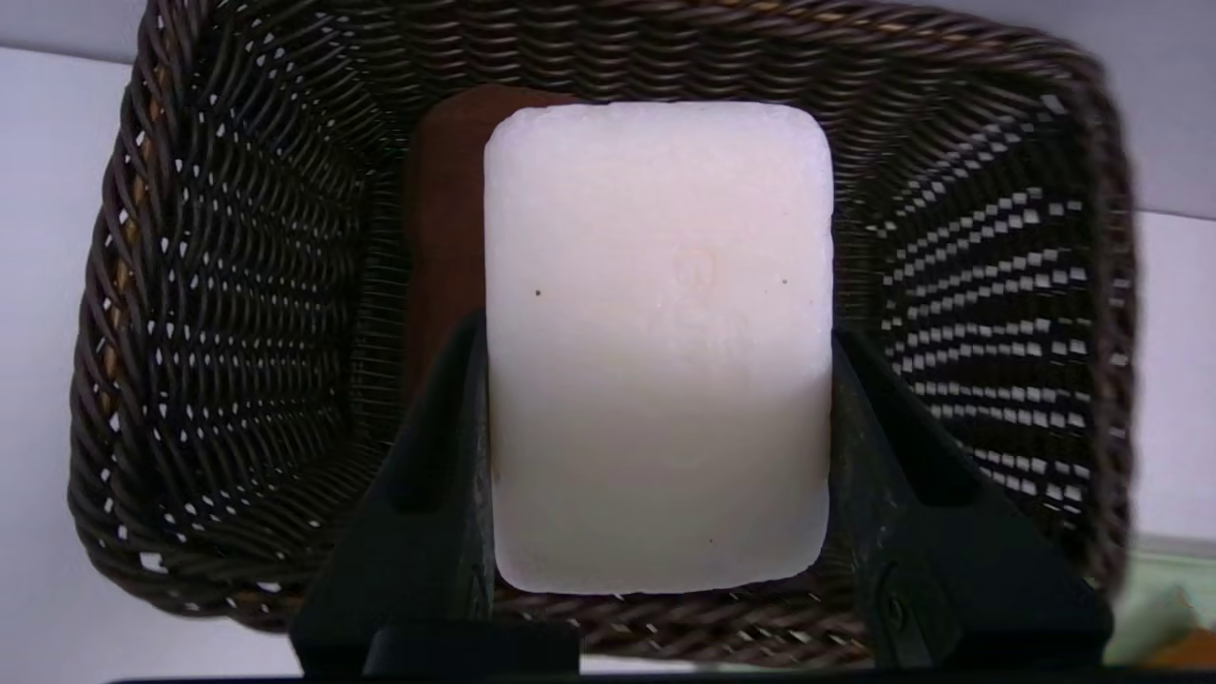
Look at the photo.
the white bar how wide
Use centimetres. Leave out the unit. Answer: 6.2
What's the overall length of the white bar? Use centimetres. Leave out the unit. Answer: 8.8
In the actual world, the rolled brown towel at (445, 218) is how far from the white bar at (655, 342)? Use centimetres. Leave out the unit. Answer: 17.1
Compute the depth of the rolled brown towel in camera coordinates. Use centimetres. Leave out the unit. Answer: 25.3
